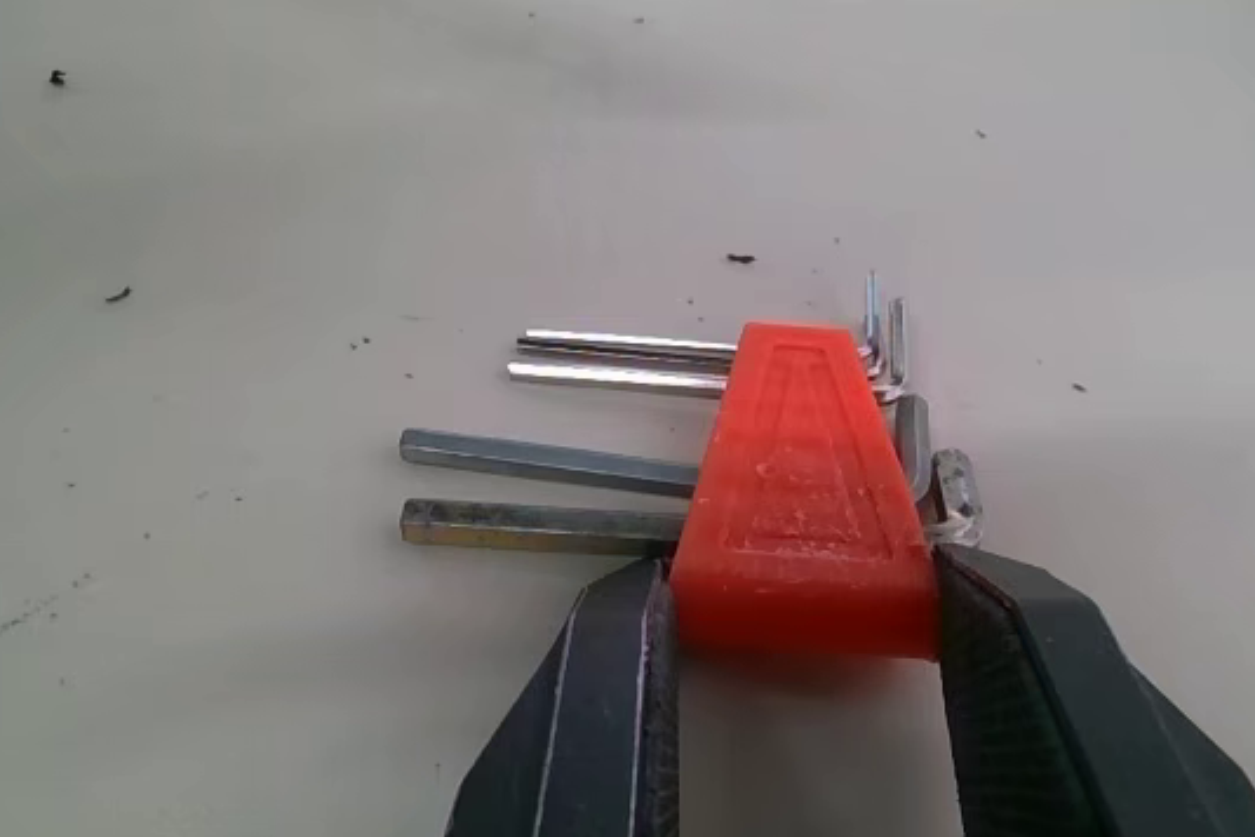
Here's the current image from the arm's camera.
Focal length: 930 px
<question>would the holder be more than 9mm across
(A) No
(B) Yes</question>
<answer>B</answer>
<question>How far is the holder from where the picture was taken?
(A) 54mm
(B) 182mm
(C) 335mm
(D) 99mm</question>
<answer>D</answer>
